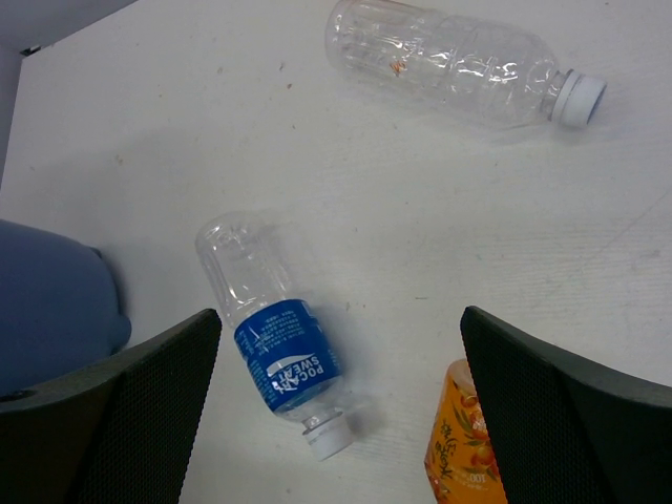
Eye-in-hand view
(1) For a grab at the centre of this view, which way would the grab be too far relative to the orange bottle @ (462, 446), right or left?
Solution: left
(2) Should a gripper that must stay clear of the orange bottle @ (462, 446) avoid moving left from the blue-labelled bottle @ (278, 352), as seen by the camera?
Solution: no
(3) On which side of the blue-labelled bottle @ (278, 352), left or right as the camera sees it, should a brace go so it doesn't tip when the gripper pushes it sideways?
Solution: left
